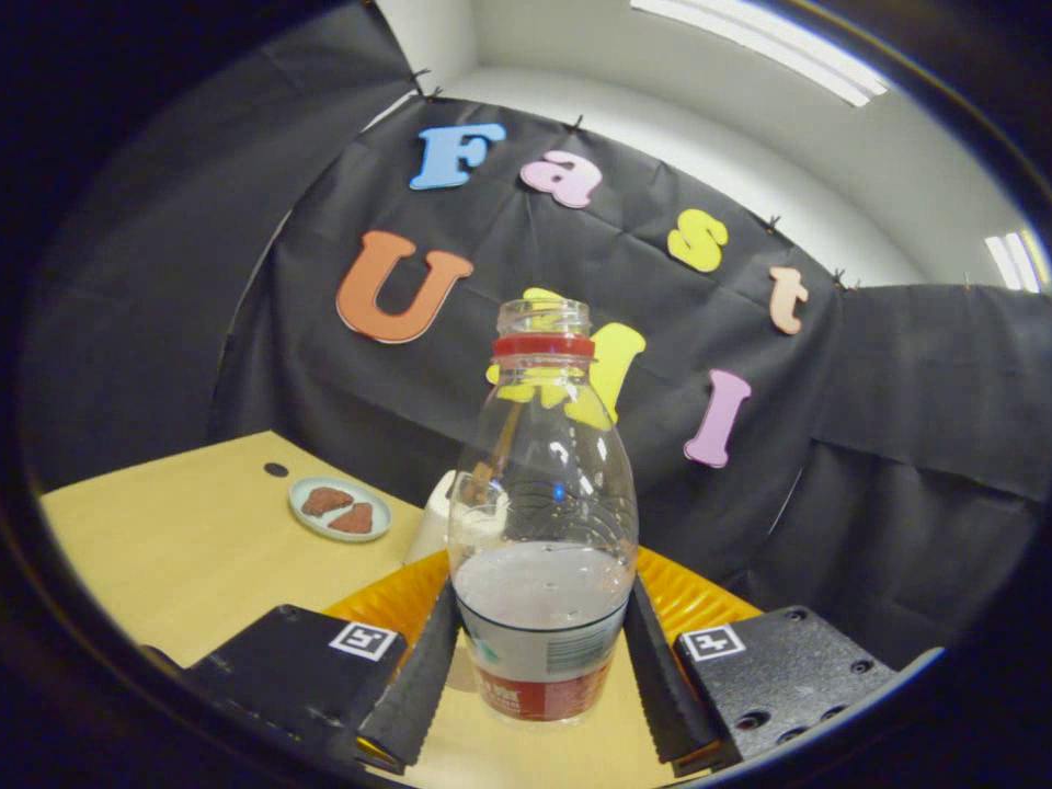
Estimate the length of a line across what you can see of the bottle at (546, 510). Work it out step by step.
Physical size ≈ 5.6 cm
Edge pixels: (449, 510), (636, 510)
Apparent size = 636 - 449 = 187 px
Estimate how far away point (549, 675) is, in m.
0.09
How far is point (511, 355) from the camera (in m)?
0.10
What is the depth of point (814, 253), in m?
1.04
